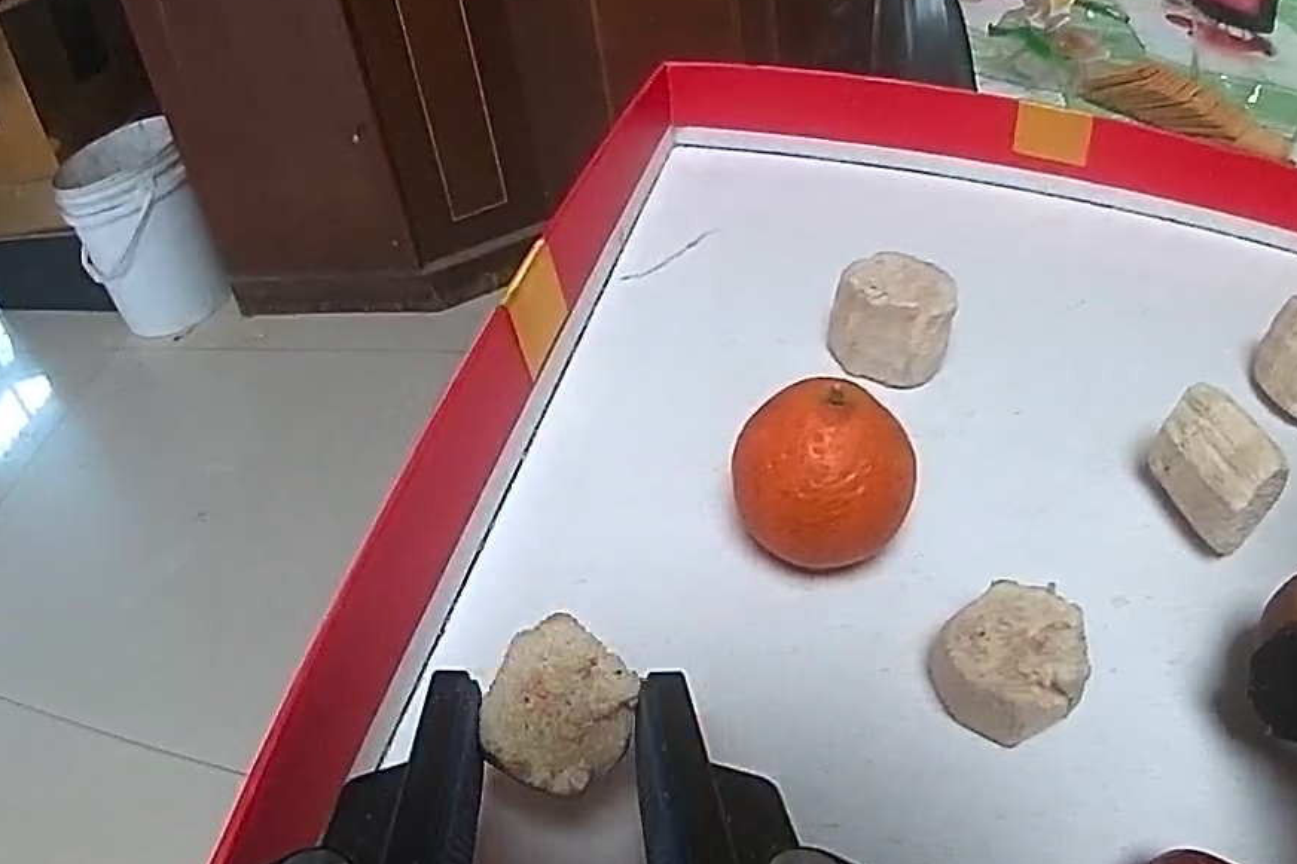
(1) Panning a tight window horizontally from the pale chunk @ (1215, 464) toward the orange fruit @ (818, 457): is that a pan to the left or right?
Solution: Left
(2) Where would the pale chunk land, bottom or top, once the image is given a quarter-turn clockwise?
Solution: Bottom
